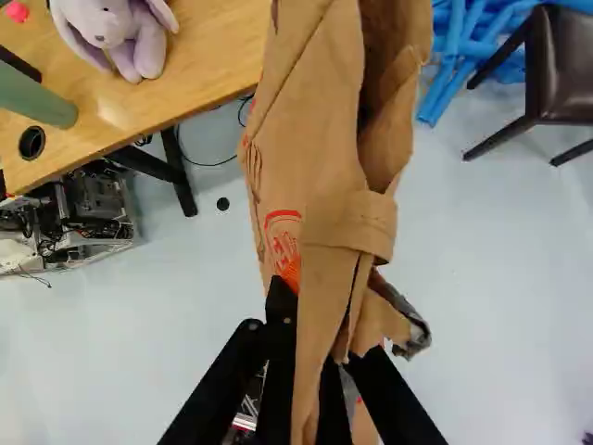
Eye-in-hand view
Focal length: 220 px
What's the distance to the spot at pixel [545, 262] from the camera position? The spot at pixel [545, 262] is at a depth of 41.1 in.
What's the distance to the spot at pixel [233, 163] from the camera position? The spot at pixel [233, 163] is at a depth of 48.1 in.
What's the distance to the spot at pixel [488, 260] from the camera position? The spot at pixel [488, 260] is at a depth of 42.1 in.
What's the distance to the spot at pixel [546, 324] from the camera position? The spot at pixel [546, 324] is at a depth of 40.5 in.
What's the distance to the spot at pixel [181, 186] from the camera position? The spot at pixel [181, 186] is at a depth of 46.5 in.
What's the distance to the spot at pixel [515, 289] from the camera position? The spot at pixel [515, 289] is at a depth of 41.4 in.
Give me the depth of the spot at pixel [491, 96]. From the viewpoint of this photo, the spot at pixel [491, 96] is 43.6 in away.
